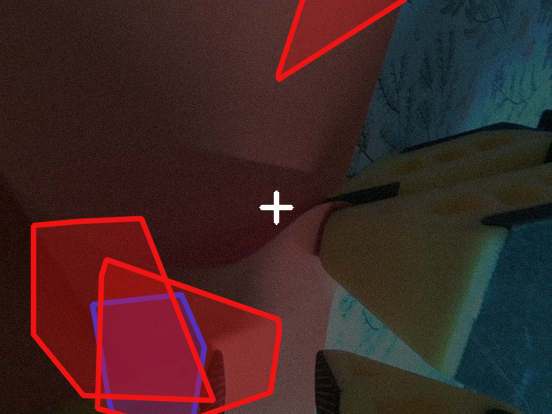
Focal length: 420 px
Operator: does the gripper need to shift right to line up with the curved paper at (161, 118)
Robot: nope
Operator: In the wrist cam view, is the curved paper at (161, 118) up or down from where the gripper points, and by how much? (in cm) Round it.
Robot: Offset is 6 cm up.
